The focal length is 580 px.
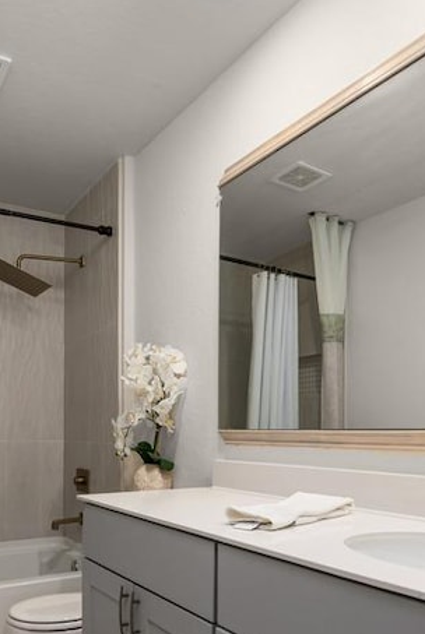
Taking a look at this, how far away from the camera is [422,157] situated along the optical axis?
149 centimetres

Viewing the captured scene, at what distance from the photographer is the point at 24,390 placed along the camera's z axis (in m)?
3.37

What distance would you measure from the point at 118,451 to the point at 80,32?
1423 millimetres

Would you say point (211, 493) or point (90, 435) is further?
point (90, 435)

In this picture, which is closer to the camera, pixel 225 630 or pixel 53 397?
pixel 225 630

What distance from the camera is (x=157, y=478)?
207 cm

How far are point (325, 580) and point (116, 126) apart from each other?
2238mm

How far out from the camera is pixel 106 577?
151 cm

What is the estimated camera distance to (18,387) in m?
3.35

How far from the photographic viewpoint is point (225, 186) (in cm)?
213

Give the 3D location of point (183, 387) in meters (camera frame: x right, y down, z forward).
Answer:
(-0.11, 0.29, 2.23)

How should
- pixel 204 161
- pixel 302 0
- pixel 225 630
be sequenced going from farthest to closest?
pixel 204 161
pixel 302 0
pixel 225 630

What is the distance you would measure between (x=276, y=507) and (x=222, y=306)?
0.94 m

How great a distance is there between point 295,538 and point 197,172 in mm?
1633

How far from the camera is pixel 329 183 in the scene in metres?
1.74

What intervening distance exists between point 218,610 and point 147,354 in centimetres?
127

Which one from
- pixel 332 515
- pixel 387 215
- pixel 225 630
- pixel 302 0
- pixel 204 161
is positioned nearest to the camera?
pixel 225 630

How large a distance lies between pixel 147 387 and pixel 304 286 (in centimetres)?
73

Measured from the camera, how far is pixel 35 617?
1.83m

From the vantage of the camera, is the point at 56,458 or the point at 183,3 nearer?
the point at 183,3

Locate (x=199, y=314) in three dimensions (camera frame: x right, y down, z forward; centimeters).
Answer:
(-5, 1, 223)

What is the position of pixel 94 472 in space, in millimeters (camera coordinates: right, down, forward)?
(-625, 830, 2930)

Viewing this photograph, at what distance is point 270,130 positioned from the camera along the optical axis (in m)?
2.01
